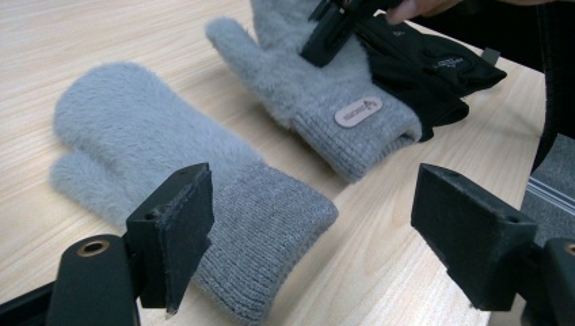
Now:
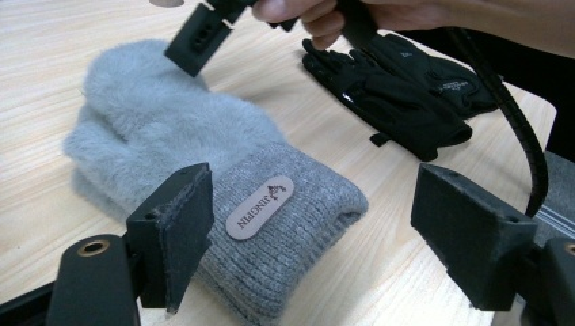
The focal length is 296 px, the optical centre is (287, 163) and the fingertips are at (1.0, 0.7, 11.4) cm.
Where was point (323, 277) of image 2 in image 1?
[317, 265]
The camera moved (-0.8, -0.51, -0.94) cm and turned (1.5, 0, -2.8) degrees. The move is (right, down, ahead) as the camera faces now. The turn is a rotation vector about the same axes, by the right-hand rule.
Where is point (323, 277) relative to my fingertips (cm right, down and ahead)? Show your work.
Match in image 1: (317, 265)
Lens distortion: small
With the camera's turn undone = (317, 265) rotated by (-1.5, 0, 2.8) degrees = (312, 275)
Parallax in x = 312 − 323 = -11 px
Pixels from centre = 312 − 287 = 25 px
Depth = (focal length × move right − pixels from centre × move ahead) / parallax = (296 × (-0.8) − 25 × (-0.94)) / (-11) = (-236.8 − (-23.5)) / (-11) = -213.3 / (-11) = 19.4 cm
Right of the camera = (x − centre x) × depth / focal length = (323 − 287) × 19.4 / 296 = 2.4 cm
Down from the camera = (y − centre y) × depth / focal length = (277 − 163) × 19.4 / 296 = 7.5 cm
Offset = (right, down, depth) − fingertips = (2.4, 7.5, 19.4) − (1.0, 0.7, 11.4) = (1.4, 6.8, 8.0) cm
Between the fingers? no
